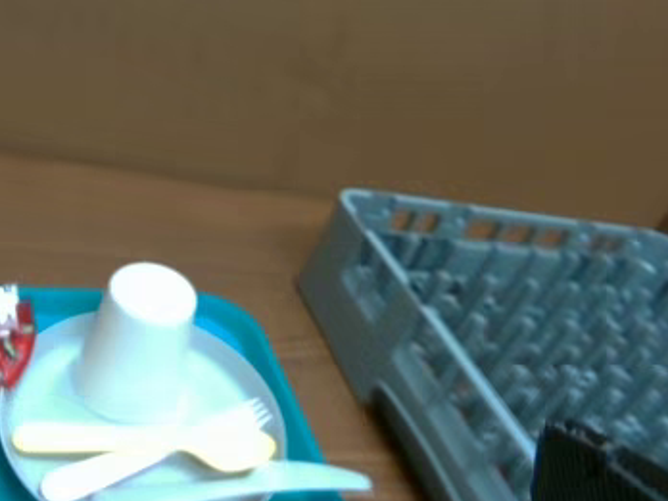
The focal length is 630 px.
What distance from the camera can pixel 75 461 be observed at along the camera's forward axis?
1.181ft

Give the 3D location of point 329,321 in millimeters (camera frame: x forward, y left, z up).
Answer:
(567, 6, -63)

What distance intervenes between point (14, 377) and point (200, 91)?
0.387 m

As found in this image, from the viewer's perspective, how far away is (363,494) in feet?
1.462

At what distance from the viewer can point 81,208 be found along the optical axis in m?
0.581

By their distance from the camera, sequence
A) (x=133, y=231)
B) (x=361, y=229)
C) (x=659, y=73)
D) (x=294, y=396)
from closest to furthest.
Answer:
(x=294, y=396)
(x=361, y=229)
(x=133, y=231)
(x=659, y=73)

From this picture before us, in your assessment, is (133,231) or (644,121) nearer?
(133,231)

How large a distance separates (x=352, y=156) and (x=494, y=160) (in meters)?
0.214

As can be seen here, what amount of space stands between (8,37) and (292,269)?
359mm

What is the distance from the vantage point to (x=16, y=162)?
1.971 ft

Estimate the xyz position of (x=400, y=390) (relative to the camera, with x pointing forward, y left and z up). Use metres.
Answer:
(0.482, -0.047, -0.104)

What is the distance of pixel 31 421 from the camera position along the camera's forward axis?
1.198 ft

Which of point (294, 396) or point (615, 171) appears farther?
point (615, 171)

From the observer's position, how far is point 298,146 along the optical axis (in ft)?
2.446

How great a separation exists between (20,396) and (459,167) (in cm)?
64.7

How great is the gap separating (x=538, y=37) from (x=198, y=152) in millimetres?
431

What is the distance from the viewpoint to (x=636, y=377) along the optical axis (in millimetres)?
671

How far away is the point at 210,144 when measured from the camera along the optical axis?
700 mm

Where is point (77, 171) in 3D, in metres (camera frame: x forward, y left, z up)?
(0.630, 0.273, 0.084)

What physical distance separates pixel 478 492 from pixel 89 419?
0.819 ft

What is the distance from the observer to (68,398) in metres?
0.394

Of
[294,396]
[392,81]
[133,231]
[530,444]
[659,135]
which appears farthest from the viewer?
[659,135]

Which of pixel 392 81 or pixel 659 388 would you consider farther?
pixel 392 81
